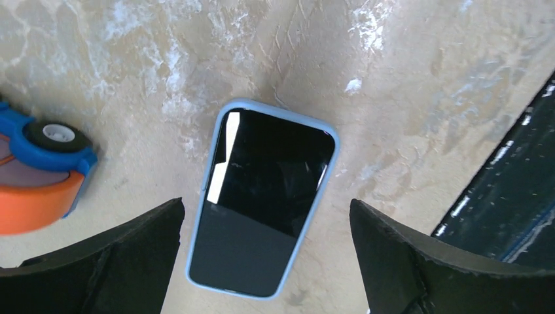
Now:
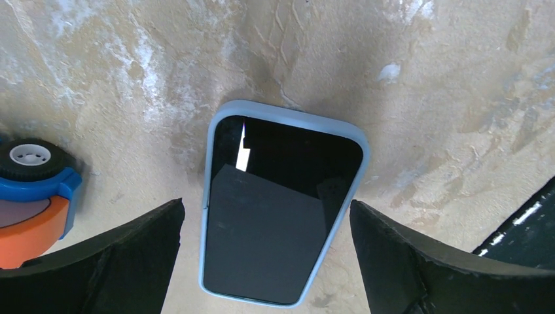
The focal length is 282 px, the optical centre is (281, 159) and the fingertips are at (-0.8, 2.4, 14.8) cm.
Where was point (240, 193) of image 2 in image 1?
[235, 176]
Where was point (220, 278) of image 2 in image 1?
[206, 269]
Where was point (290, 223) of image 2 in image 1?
[275, 207]
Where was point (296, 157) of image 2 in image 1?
[284, 146]
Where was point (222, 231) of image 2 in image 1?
[214, 214]
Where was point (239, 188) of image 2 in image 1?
[235, 172]
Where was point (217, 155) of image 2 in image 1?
[220, 141]
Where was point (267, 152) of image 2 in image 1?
[260, 141]
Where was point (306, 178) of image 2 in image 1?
[289, 165]
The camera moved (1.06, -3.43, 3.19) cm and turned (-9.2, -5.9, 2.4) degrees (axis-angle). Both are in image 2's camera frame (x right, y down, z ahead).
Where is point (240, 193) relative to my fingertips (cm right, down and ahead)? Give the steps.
Match in image 1: (235, 176)
Lens distortion: small
Corrected for the turn = (235, 176) rotated by (9.2, 5.9, -2.4) degrees = (264, 132)
Shift in y = 132 - 193 = -61 px
Pixels from centre = 132 - 159 = -27 px
Depth = (focal length * move down - pixels from centre * move ahead) / shift = (282 * (-3.43) - (-27) * 3.19) / (-61) = (-967.26 - (-86.13)) / (-61) = -881.13 / (-61) = 14.4 cm
Right of the camera = (x - centre x) * depth / focal length = (240 - 281) * 14.4 / 282 = -2.1 cm
Down from the camera = (y - centre y) * depth / focal length = (193 - 159) * 14.4 / 282 = 1.7 cm
Offset = (right, down, depth) - fingertips = (-2.1, 1.7, 14.4) - (-0.8, 2.4, 14.8) = (-1.3, -0.7, -0.4) cm
Between the fingers? yes
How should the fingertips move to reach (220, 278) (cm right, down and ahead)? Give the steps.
Match in image 1: (206, 269)
Lens distortion: small
Corrected for the turn = (206, 269) rotated by (9.2, 5.9, -2.4) degrees = (243, 220)
Shift in y = 220 - 278 = -58 px
Pixels from centre = 220 - 159 = 61 px
Depth = (focal length * move down - pixels from centre * move ahead) / shift = (282 * (-3.43) - 61 * 3.19) / (-58) = (-967.26 - 194.59) / (-58) = -1161.85 / (-58) = 20.0 cm
Right of the camera = (x - centre x) * depth / focal length = (220 - 281) * 20.0 / 282 = -4.3 cm
Down from the camera = (y - centre y) * depth / focal length = (278 - 159) * 20.0 / 282 = 8.4 cm
Offset = (right, down, depth) - fingertips = (-4.3, 8.4, 20.0) - (-0.8, 2.4, 14.8) = (-3.5, 6.0, 5.2) cm
Between the fingers? no
